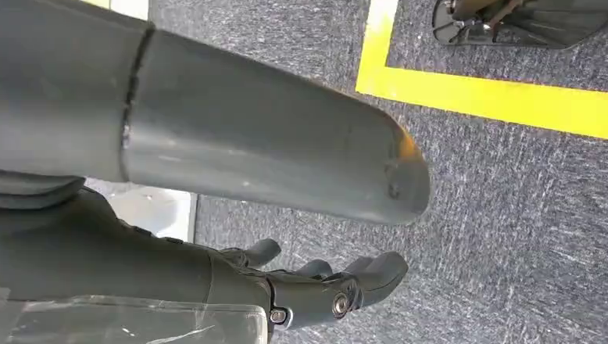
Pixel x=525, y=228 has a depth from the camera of 20 inches.
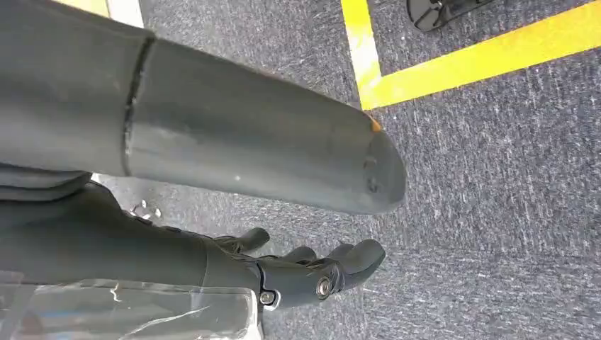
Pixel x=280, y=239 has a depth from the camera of 36 inches.
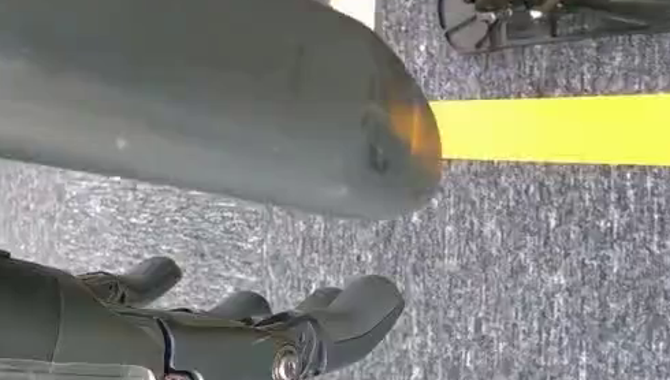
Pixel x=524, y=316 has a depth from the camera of 23 inches.
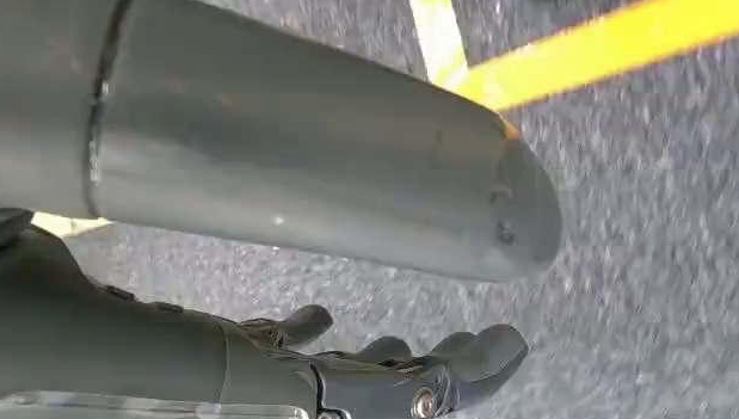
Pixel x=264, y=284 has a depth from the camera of 39 inches.
